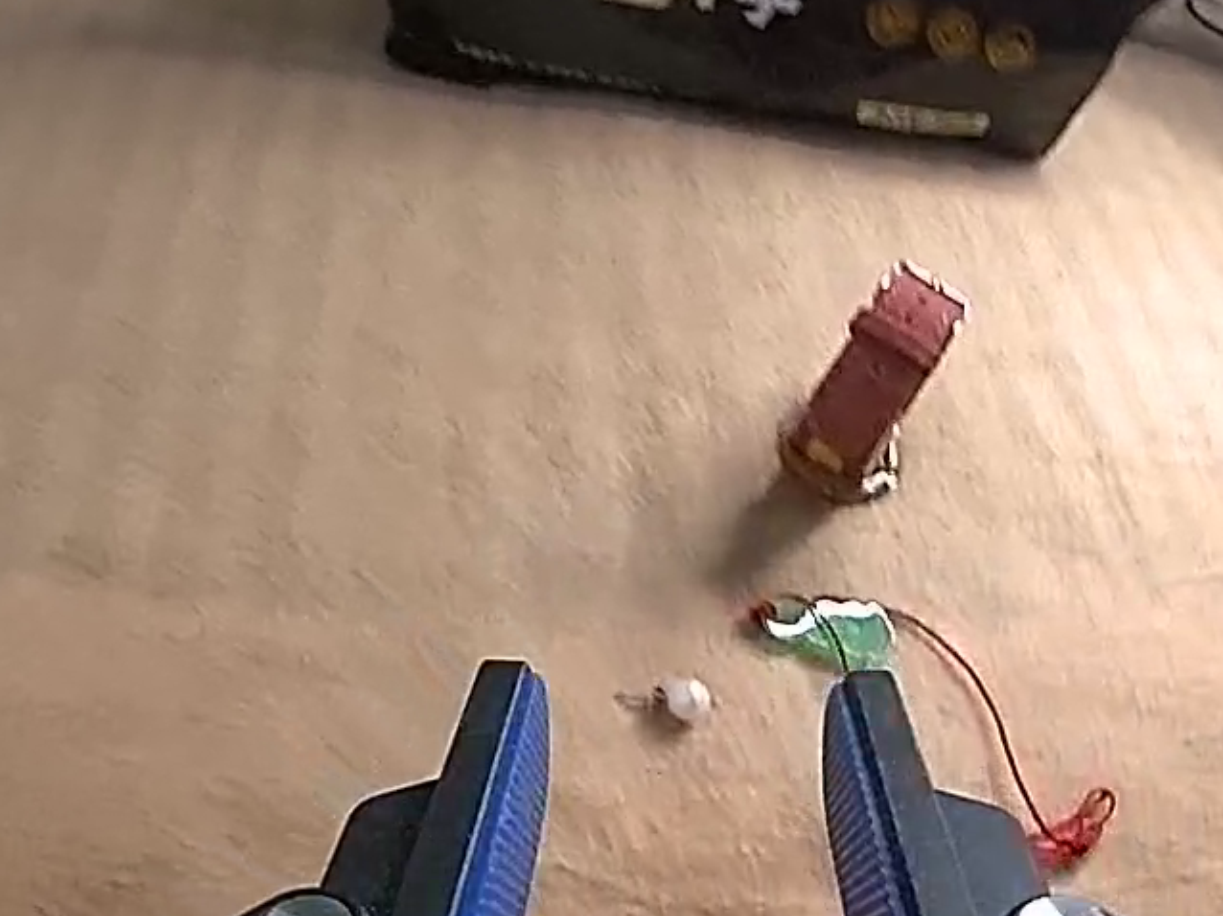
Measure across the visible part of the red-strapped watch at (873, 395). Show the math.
Physical span ≈ 5.6 cm
Edges: (819, 492), (937, 281)
Apparent span = √((937 − 819)² + (492 − 281)²) = 242 px
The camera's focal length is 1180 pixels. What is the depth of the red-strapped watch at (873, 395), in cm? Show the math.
Distance = focal length × physical span / apparent span = 1180 × 5.6 / 242 = 27.3 cm
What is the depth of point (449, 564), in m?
0.256
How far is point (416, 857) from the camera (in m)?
0.087
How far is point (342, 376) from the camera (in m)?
0.281
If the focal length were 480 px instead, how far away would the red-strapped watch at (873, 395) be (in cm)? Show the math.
Distance = focal length × physical span / apparent span = 480 × 5.6 / 242 = 11.1 cm
